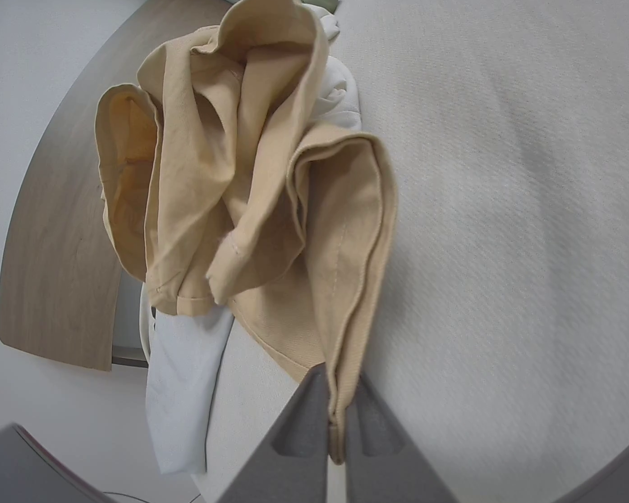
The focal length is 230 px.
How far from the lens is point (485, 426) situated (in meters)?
0.046

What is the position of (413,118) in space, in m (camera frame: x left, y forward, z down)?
(-0.043, 0.087, -0.058)

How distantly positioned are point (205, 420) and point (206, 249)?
15.0 centimetres

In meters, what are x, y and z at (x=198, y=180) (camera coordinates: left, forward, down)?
(0.060, 0.110, -0.035)

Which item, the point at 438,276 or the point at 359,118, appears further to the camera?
the point at 359,118

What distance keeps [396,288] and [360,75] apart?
0.421 feet

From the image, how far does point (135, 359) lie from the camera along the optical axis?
57.0 cm

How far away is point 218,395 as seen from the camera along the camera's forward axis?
165mm

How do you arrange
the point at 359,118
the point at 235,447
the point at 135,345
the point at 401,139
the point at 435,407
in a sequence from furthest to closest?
the point at 135,345, the point at 235,447, the point at 359,118, the point at 401,139, the point at 435,407

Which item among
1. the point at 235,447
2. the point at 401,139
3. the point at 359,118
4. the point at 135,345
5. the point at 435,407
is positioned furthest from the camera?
the point at 135,345

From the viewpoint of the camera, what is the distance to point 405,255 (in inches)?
3.15

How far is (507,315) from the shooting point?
50mm

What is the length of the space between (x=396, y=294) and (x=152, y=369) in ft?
1.030

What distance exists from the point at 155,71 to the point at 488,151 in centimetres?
18.2

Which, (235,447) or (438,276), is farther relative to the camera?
(235,447)

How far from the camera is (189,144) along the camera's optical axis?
10.3 centimetres

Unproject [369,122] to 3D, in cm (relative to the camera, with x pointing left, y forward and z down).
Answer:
(-2.7, 10.7, -6.6)

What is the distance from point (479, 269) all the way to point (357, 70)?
0.140m

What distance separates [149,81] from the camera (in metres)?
0.111

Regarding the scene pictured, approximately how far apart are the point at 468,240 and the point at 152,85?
0.632ft

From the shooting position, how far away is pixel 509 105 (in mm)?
56

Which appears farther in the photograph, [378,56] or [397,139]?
[378,56]

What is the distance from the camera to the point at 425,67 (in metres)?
0.085
